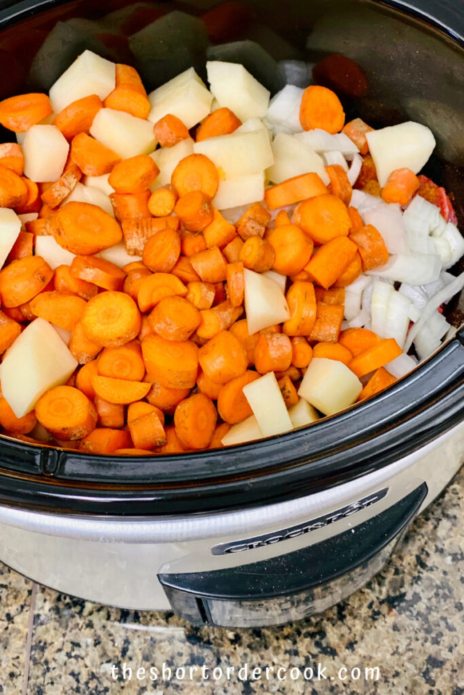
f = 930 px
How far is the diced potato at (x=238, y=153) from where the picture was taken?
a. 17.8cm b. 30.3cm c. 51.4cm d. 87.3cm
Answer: c.
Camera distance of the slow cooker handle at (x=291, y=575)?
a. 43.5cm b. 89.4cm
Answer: a.
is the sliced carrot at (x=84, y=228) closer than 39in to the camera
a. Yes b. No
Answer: a.
